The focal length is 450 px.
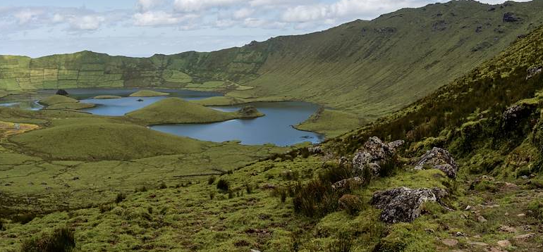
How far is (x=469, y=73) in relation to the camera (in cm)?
6450

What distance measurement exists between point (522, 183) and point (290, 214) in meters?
10.5

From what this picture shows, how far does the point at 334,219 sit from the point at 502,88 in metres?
25.1

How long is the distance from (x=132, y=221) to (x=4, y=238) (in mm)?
7165

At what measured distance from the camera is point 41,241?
65.0ft

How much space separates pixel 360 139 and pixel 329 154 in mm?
3881

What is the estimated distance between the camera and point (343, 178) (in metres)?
26.9

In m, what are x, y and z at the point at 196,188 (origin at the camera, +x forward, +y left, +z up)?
(37.28, 6.35, -5.14)

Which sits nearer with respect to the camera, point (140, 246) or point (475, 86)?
point (140, 246)

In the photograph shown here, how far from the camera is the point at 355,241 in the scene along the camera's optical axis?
56.9 feet

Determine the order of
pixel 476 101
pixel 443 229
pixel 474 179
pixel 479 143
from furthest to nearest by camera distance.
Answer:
pixel 476 101 → pixel 479 143 → pixel 474 179 → pixel 443 229

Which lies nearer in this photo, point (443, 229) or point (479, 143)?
point (443, 229)

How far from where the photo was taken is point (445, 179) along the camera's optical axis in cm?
2292

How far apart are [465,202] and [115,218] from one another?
18282 millimetres

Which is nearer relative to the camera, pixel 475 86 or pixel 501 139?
pixel 501 139

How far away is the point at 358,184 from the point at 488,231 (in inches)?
296

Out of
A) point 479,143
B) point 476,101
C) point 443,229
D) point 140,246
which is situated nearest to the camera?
point 443,229

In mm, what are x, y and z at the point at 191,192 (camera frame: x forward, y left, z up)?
(34780, 6314, -5127)

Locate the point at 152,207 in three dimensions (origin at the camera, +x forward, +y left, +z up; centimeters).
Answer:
(2881, 778, -527)

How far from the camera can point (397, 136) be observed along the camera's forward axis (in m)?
42.1

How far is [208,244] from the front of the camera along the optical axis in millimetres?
20617

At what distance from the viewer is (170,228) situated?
24.1 meters

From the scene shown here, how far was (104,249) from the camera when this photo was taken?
20.6m
